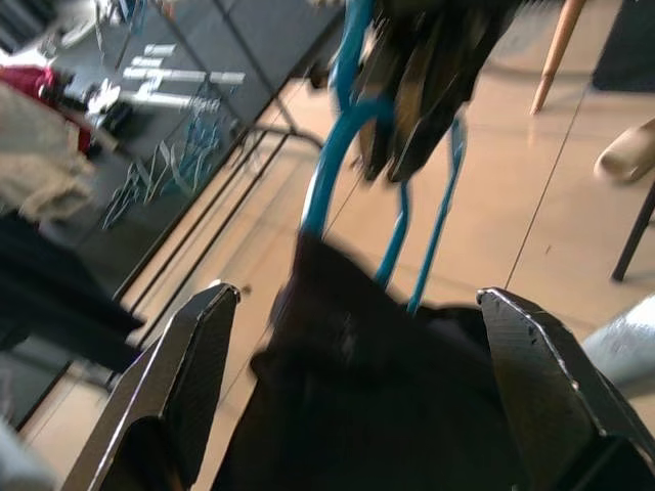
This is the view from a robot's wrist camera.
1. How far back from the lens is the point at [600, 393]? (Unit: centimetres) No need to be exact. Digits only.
7
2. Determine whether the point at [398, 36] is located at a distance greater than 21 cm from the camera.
no
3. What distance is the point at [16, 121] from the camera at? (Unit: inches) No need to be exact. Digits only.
34
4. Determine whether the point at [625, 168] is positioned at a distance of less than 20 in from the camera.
no
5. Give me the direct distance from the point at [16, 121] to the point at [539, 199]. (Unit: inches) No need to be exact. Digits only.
49
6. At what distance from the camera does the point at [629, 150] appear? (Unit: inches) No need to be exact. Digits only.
40
